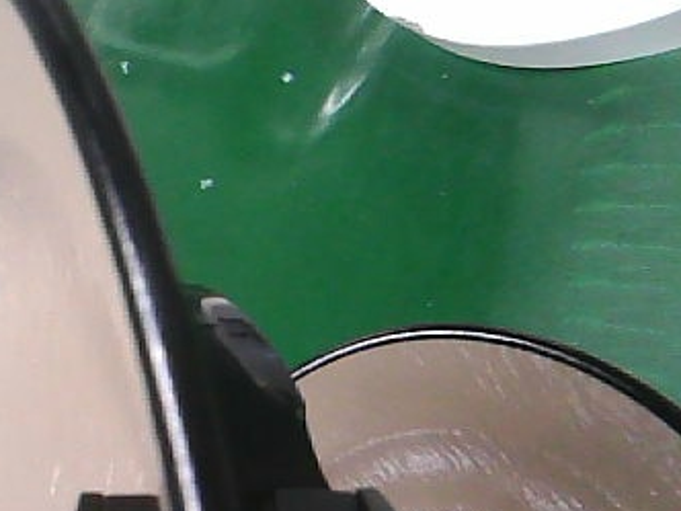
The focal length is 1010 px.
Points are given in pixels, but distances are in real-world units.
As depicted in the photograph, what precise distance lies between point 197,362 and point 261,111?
659mm

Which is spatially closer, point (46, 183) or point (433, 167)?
point (46, 183)

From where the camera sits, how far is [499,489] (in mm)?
304

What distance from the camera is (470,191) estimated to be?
569mm

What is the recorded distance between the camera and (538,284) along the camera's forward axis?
519 millimetres

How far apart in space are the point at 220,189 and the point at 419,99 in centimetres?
19.4

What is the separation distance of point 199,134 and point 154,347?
0.715 m

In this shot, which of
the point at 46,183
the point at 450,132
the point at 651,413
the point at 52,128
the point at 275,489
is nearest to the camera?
the point at 275,489

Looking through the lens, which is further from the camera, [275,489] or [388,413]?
[388,413]

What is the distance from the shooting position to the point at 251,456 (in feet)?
0.351

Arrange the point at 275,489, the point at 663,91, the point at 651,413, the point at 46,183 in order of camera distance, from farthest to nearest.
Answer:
the point at 663,91
the point at 651,413
the point at 46,183
the point at 275,489

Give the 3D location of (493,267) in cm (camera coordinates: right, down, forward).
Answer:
(7.9, 0.7, 54.1)

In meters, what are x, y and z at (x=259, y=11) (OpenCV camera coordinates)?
(-0.063, -0.190, 0.798)

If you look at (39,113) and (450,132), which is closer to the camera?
(39,113)

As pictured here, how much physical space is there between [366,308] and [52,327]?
0.423 m

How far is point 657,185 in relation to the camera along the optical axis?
1.604ft

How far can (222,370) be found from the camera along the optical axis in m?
0.109

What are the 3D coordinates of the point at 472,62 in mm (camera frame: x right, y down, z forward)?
(73, -108, 592)

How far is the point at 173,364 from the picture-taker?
0.100 meters

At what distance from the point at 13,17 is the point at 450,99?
486 mm

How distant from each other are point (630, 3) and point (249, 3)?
0.395 metres

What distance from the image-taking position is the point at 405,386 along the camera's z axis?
306 mm

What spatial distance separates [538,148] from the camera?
54.4cm
